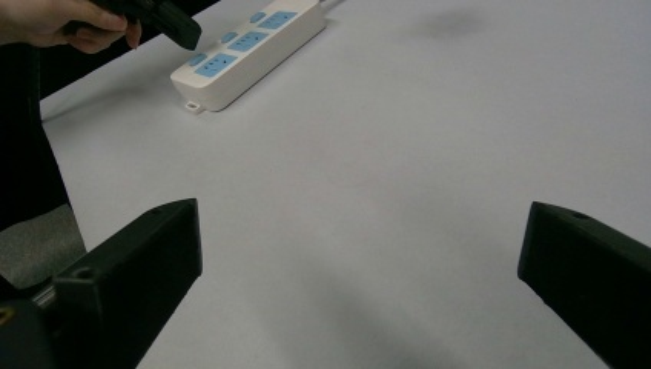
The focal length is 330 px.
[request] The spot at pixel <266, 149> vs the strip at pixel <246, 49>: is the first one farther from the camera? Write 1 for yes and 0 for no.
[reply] 0
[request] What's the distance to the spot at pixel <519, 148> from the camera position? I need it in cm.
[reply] 18.6 cm.
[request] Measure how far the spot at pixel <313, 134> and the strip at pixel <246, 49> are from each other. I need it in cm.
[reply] 12.6 cm.
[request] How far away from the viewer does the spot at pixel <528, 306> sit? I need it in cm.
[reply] 13.6 cm.
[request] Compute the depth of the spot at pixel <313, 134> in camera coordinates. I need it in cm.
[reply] 24.7 cm.
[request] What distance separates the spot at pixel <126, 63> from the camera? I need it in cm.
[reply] 47.5 cm.
